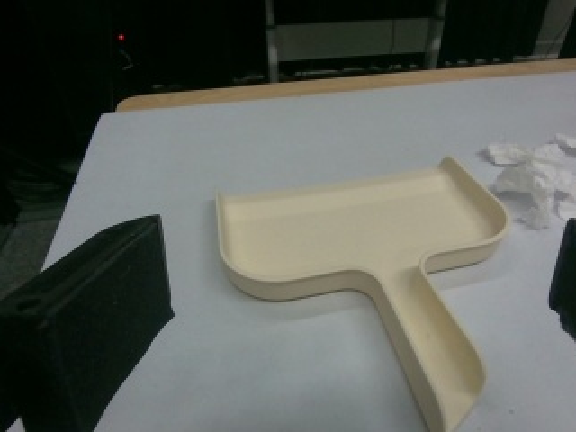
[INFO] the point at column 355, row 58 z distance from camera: 173 cm
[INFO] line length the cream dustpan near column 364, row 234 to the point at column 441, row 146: 14 cm
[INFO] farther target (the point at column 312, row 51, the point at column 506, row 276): the point at column 312, row 51
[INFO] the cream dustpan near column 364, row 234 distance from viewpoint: 24 cm
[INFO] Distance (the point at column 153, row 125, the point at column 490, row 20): 231 cm
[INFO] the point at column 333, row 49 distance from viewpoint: 169 cm
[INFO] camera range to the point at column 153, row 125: 38 cm
